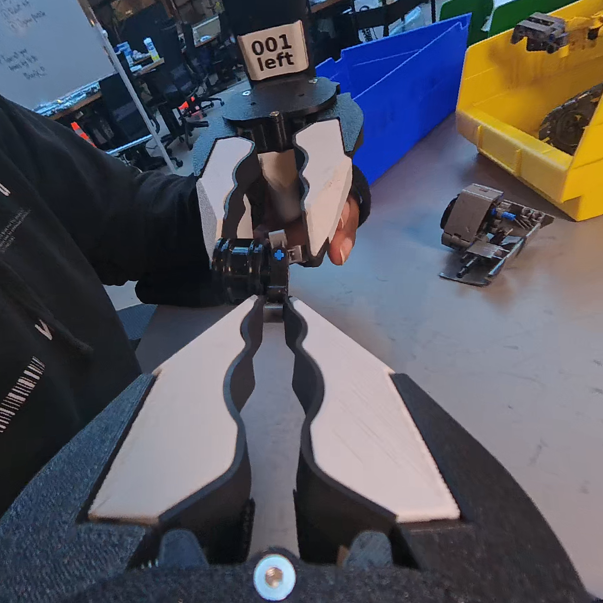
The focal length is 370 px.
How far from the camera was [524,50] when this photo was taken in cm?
41.2

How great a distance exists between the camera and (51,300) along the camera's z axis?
0.28m

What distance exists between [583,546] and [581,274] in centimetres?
18.3

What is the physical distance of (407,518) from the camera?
0.06m

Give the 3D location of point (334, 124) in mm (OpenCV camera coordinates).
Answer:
(17, -95, 218)

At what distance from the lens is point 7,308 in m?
0.23

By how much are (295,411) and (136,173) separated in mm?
358

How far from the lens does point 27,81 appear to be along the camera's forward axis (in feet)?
8.39

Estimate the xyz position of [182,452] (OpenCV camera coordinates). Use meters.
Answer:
(-0.024, 0.030, 0.070)

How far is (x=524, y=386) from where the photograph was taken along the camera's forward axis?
218 mm

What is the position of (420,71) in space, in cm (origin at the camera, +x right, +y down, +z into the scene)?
(13.9, -26.8, 48.6)

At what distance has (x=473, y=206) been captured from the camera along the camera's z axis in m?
0.30

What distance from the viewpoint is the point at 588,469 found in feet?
0.58

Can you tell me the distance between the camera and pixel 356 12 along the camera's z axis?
2019 mm
